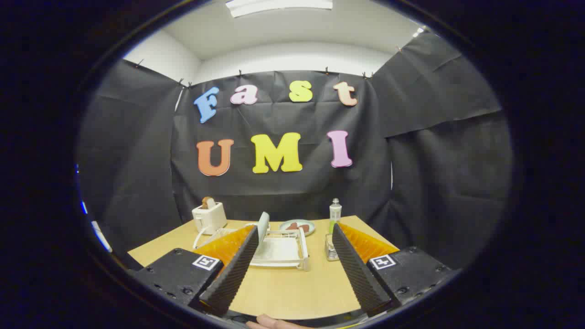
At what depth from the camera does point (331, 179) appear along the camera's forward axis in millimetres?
1005

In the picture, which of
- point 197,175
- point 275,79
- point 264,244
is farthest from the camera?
point 275,79

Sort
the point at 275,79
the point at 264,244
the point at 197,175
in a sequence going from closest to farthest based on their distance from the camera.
1. the point at 264,244
2. the point at 197,175
3. the point at 275,79

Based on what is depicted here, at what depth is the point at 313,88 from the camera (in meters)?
1.053

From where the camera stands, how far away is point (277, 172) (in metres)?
0.992

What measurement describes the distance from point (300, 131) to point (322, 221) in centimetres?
71.2

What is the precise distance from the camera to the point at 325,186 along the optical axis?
1.001 meters

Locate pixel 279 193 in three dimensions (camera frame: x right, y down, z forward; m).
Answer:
(-0.113, 0.198, 0.982)

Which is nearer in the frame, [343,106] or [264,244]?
[264,244]

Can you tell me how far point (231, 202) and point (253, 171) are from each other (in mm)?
310

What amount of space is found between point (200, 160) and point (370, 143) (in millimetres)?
1300

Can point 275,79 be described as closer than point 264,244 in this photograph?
No

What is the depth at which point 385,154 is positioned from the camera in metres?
1.002

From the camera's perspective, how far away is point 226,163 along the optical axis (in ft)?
3.153

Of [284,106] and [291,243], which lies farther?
[284,106]

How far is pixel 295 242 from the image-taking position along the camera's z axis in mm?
573

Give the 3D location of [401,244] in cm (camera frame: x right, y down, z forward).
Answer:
(78.4, 64.8, 72.7)

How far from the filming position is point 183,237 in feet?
1.594

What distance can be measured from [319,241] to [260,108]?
106.6 cm

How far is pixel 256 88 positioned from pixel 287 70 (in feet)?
1.216

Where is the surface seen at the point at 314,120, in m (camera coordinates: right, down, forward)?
(0.130, -0.408, 1.036)

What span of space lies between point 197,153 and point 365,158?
4.204 ft

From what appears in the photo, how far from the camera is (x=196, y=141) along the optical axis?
0.929 meters
